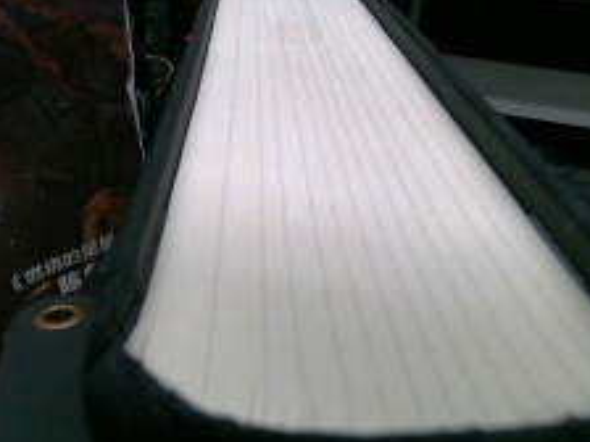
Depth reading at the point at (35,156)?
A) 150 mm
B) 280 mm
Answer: A) 150 mm
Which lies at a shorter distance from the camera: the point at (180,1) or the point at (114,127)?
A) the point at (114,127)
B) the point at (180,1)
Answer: A) the point at (114,127)
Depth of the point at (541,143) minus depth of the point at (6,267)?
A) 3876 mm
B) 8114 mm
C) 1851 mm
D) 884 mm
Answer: C) 1851 mm
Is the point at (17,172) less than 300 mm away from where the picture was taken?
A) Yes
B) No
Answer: A) Yes
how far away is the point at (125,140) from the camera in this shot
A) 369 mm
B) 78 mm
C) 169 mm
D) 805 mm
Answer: C) 169 mm
